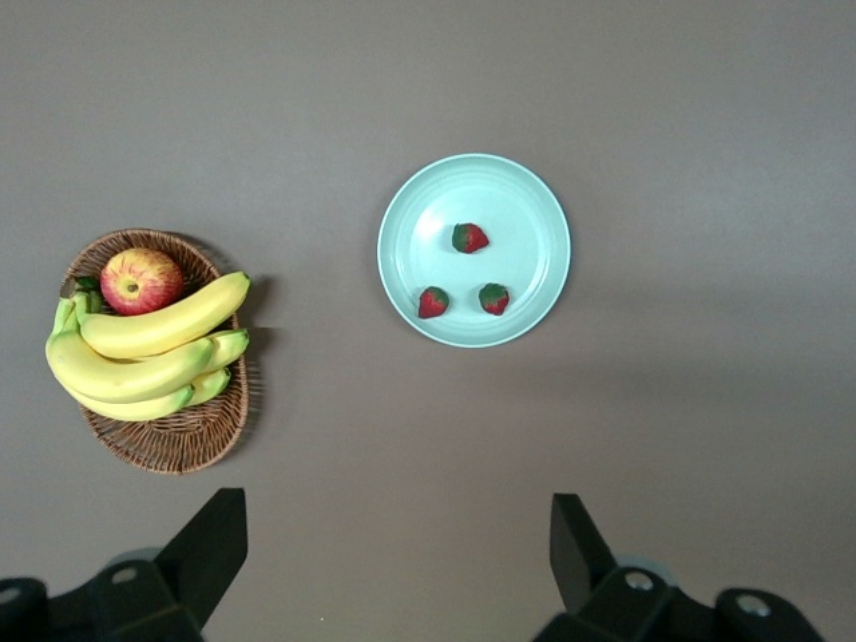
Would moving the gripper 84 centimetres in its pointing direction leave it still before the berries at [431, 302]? No
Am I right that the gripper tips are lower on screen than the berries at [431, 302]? Yes
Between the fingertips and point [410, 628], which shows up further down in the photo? Point [410, 628]
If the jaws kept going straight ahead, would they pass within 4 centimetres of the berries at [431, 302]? No
